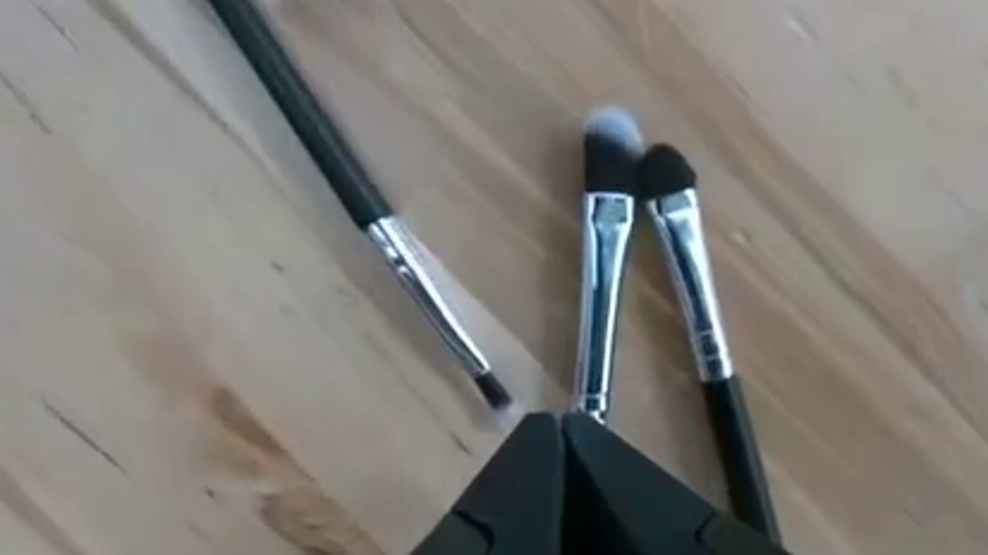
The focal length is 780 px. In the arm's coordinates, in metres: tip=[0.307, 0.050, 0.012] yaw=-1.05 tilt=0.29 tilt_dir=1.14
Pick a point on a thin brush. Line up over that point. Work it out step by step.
Thin brush: at (611, 137)
Going straight down, the gripper lands at: (578, 404)
Offset right in the image ≈ 0.004 m
Offset up in the image ≈ 0.044 m
Image right, in the arm's axes = (cos(yaw), sin(yaw)) = (cos(-1.05), sin(-1.05)) = (0.498, -0.867)
Image up, in the arm's axes = (-sin(yaw), cos(yaw)) = (0.867, 0.498)
Move = offset right × image right + offset up × image up = 0.004 × (0.498, -0.867) + 0.044 × (0.867, 0.498) = (0.040, 0.018) m
Goal = tip + move = (0.307, 0.050) + (0.040, 0.018) = (0.347, 0.068) m
Length of the move = √(0.040² + 0.018²) = 0.044 m
Lined up before the move (within 0.02 m)? 0.044 ≥ 0.02, so no
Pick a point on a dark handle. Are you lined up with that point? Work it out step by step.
Dark handle: at (233, 5)
Going straight down, the gripper lands at: (578, 404)
Offset right in the image ≈ -0.058 m
Offset up in the image ≈ 0.066 m
Image right, in the arm's axes = (cos(yaw), sin(yaw)) = (cos(-1.05), sin(-1.05)) = (0.498, -0.867)
Image up, in the arm's axes = (-sin(yaw), cos(yaw)) = (0.867, 0.498)
Move = offset right × image right + offset up × image up = -0.058 × (0.498, -0.867) + 0.066 × (0.867, 0.498) = (0.028, 0.083) m
Goal = tip + move = (0.307, 0.050) + (0.028, 0.083) = (0.335, 0.133) m
Length of the move = √(0.028² + 0.083²) = 0.088 m
Lined up (within 0.02 m)? 0.088 ≥ 0.02, so no
